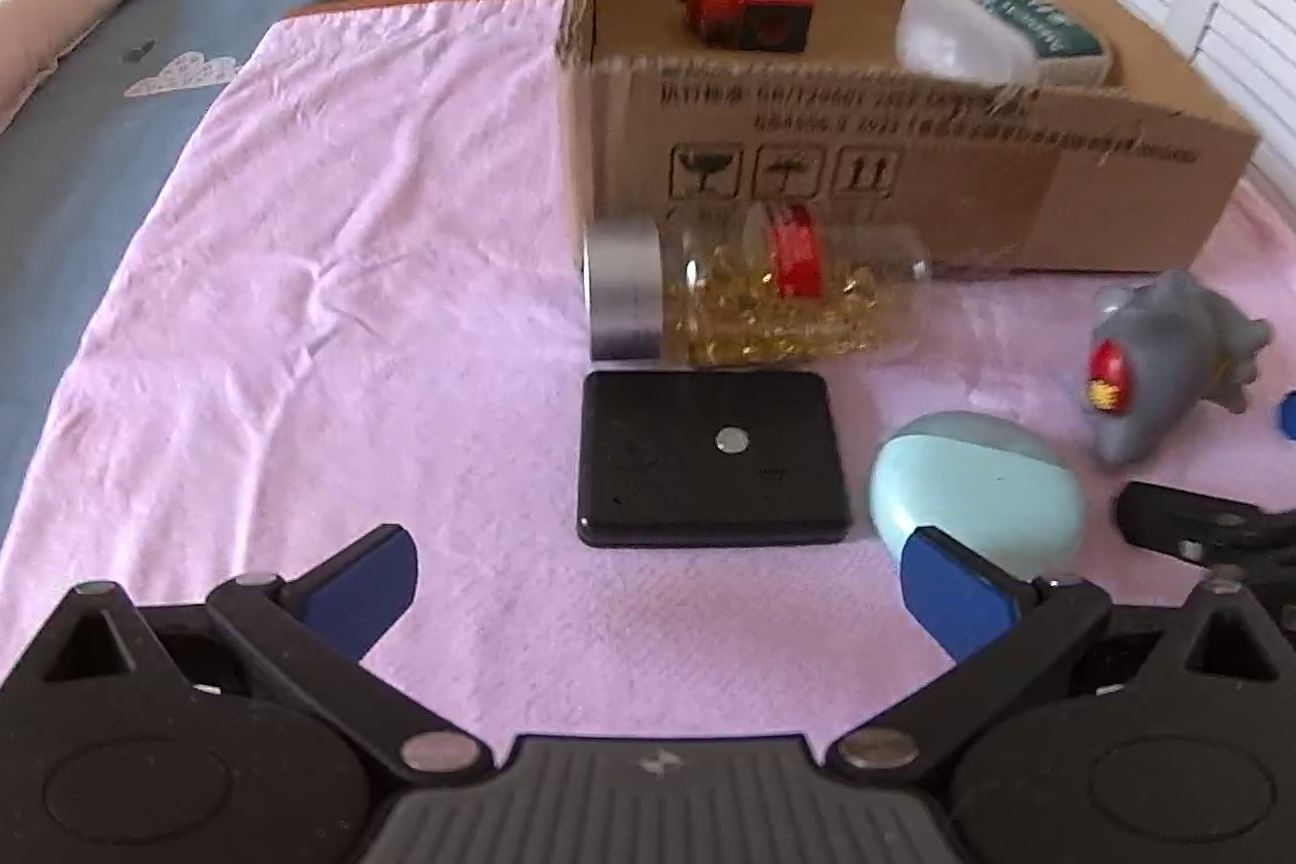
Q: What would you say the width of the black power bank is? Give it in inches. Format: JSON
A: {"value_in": 2.6}
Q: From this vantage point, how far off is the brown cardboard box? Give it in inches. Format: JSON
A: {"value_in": 8.4}
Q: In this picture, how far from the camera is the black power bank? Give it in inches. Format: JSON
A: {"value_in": 7.3}
